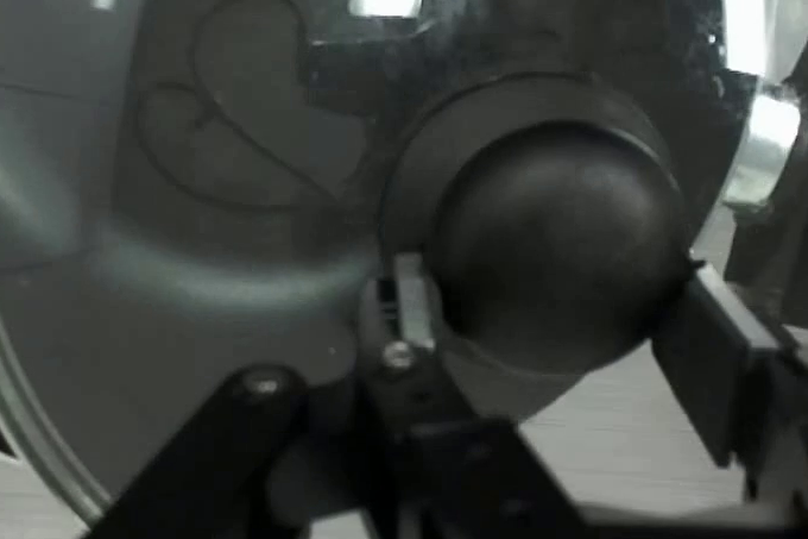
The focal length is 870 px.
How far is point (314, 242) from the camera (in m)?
0.21
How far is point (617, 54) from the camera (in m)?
0.20
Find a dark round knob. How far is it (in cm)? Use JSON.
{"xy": [556, 245], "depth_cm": 15.2}
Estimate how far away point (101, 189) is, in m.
0.20
